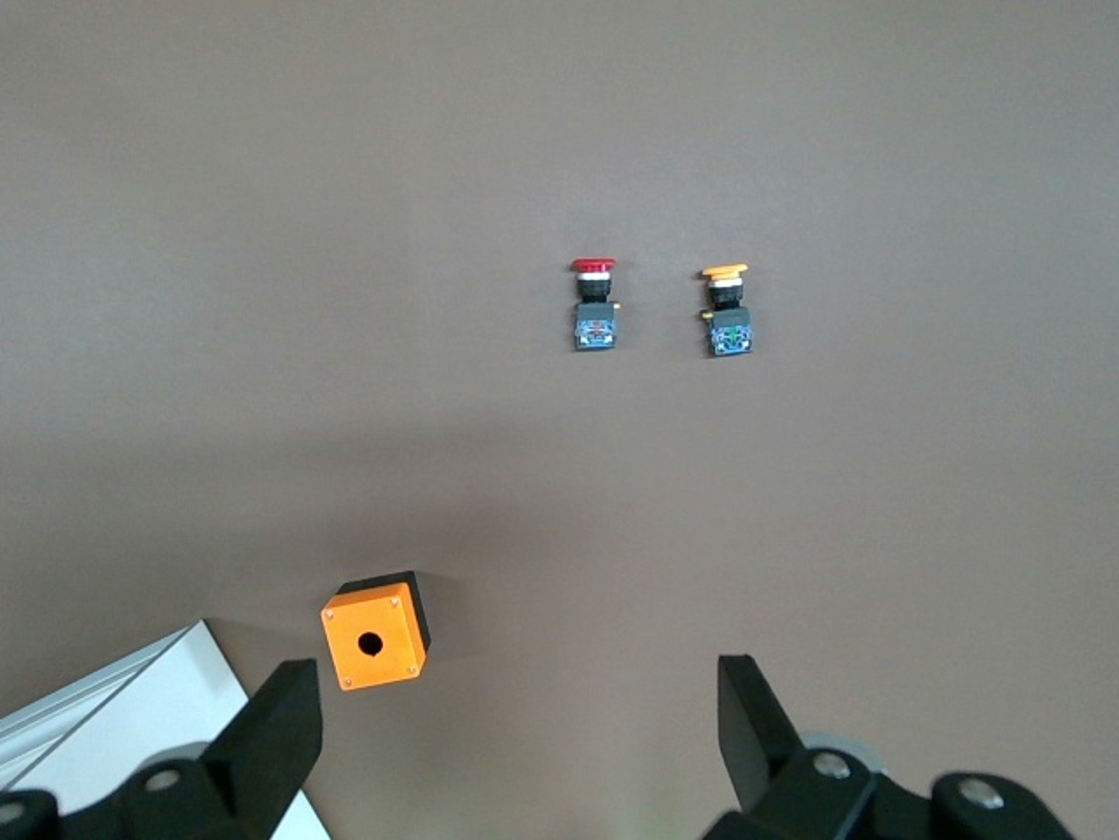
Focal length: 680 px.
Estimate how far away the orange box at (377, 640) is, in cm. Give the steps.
Real size ≈ 9.3 cm
Edge pixels: (366, 580), (386, 682)
Apparent size = √((386 - 366)² + (682 - 580)²) = 104 px
Depth = focal length · real size / apparent size = 680 · 9.3 / 104 = 60.8 cm
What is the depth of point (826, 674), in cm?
66.5
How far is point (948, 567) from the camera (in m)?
0.650
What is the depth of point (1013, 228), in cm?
60.4
